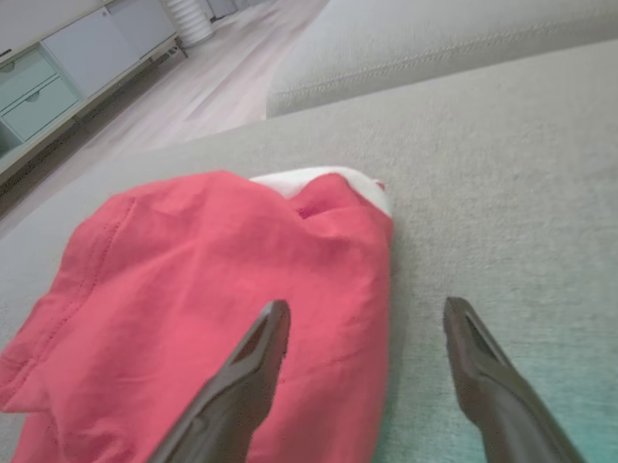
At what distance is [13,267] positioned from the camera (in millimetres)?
359

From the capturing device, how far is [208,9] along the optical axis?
3864 mm

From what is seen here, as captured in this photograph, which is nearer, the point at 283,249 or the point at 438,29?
the point at 283,249

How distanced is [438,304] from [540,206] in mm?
61

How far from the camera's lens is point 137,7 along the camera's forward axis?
2.66 meters

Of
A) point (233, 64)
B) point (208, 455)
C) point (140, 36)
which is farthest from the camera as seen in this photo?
point (140, 36)

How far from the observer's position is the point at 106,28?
96.35 inches

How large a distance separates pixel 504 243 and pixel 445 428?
0.249 ft

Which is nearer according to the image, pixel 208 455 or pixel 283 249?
pixel 208 455

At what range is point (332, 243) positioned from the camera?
0.417 ft

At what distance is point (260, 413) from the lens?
0.08 m

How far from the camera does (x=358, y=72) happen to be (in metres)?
0.50

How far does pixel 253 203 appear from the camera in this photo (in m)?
0.15

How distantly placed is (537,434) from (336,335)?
0.06 meters

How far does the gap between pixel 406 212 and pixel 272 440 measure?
0.12 metres

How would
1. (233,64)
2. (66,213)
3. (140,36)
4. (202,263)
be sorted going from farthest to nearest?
(140,36), (233,64), (66,213), (202,263)

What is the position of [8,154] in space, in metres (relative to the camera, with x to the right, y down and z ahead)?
(-1.387, -0.351, 1.975)

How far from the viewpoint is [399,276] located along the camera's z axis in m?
0.15

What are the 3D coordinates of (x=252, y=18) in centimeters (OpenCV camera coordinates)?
(-42.1, -164.2, 323.6)

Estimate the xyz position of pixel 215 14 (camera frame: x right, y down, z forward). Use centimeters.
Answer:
(-83.7, -197.8, 386.9)

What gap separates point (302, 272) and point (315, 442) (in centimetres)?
5.4

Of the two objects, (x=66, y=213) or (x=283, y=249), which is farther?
(x=66, y=213)

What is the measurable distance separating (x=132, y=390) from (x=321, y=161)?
0.572ft
